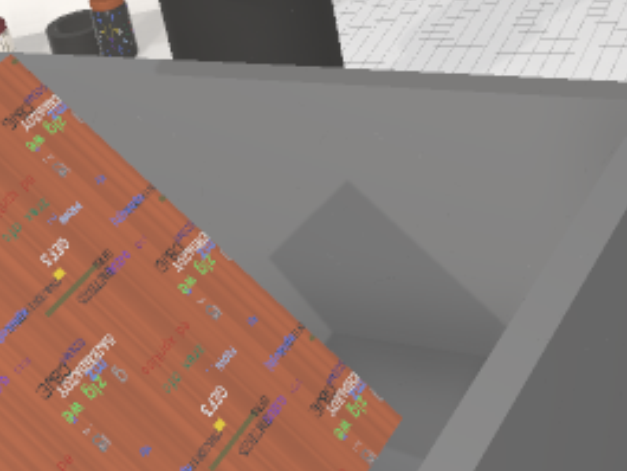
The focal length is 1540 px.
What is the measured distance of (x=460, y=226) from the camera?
1.924 ft

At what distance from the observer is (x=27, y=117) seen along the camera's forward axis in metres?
0.509

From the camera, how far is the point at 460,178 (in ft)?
1.885

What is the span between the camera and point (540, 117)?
1.788 ft
